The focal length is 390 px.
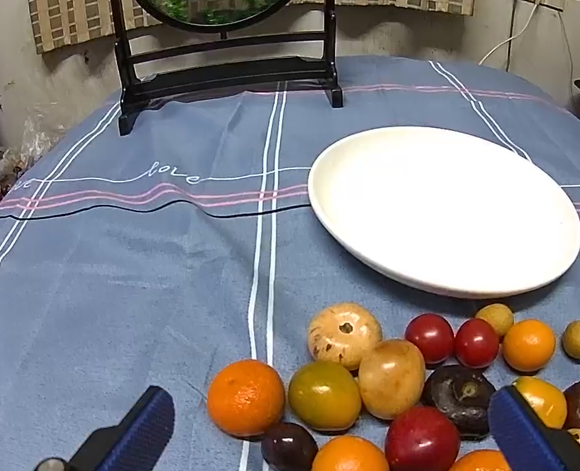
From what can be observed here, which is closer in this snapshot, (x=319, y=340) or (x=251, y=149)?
(x=319, y=340)

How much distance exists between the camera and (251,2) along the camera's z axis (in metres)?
0.54

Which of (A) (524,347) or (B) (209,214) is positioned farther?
(B) (209,214)

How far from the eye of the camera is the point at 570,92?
1.14 m

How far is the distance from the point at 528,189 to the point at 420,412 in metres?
0.29

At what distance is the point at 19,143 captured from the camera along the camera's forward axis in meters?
1.30

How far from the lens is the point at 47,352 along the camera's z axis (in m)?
0.25

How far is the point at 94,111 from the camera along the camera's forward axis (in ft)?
2.09

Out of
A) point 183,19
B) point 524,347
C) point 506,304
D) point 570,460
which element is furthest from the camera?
point 183,19

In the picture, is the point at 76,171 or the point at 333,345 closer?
the point at 333,345

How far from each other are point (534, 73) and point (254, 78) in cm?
111.7

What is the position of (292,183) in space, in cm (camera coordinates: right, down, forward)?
(0.2, -5.3, 39.4)

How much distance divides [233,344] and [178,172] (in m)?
0.25

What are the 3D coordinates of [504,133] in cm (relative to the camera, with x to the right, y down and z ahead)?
(29.3, -15.0, 47.1)

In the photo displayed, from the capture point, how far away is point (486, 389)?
189 millimetres

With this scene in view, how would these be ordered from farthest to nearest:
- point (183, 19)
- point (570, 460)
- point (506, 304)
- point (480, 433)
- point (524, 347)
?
point (183, 19), point (506, 304), point (524, 347), point (480, 433), point (570, 460)

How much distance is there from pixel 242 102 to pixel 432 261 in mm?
429

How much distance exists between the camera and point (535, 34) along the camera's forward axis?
1040 mm

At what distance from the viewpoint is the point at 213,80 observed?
606 mm

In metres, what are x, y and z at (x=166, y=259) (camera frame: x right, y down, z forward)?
(-0.105, 0.019, 0.317)

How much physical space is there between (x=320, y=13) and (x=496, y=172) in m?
0.97

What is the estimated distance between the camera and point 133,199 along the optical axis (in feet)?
1.28

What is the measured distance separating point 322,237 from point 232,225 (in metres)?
0.09
